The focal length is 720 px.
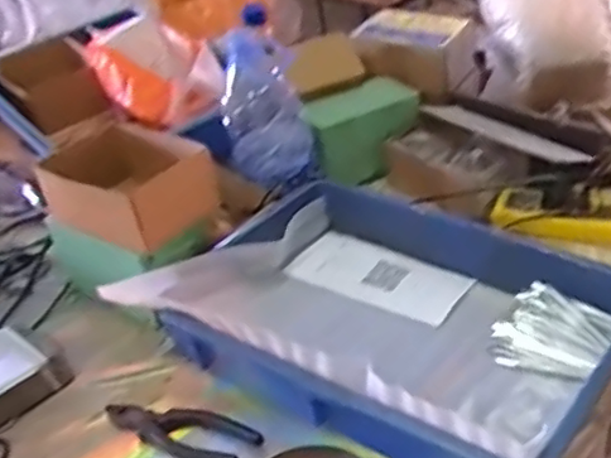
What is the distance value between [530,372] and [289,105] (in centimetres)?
44.2

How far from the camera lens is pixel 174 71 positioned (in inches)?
45.07

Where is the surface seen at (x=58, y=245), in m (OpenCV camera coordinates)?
(-0.312, 0.023, 0.978)

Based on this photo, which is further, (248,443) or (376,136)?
(376,136)

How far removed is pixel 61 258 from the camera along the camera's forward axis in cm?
96.7

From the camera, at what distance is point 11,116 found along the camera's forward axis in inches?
48.04

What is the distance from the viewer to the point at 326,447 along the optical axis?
2.086 feet

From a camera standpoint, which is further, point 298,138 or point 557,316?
point 298,138

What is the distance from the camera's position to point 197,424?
69.5cm

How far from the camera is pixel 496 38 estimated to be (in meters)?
1.01

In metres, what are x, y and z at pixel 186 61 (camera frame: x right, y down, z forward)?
(-0.172, -0.247, 1.126)

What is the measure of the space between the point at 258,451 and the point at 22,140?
0.82 meters

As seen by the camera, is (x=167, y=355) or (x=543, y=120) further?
(x=543, y=120)

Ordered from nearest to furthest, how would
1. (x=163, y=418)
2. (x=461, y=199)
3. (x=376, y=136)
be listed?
(x=163, y=418) < (x=461, y=199) < (x=376, y=136)

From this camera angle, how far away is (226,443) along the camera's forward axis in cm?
67.2

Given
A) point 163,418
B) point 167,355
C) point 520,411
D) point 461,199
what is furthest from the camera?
point 461,199

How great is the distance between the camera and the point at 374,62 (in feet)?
3.61

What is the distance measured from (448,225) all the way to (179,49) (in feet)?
1.70

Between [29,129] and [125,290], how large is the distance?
624mm

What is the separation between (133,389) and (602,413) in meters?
0.48

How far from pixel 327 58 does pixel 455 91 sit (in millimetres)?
195

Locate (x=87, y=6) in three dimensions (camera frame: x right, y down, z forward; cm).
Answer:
(-39.9, -41.2, 145.1)

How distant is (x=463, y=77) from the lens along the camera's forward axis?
3.668 feet
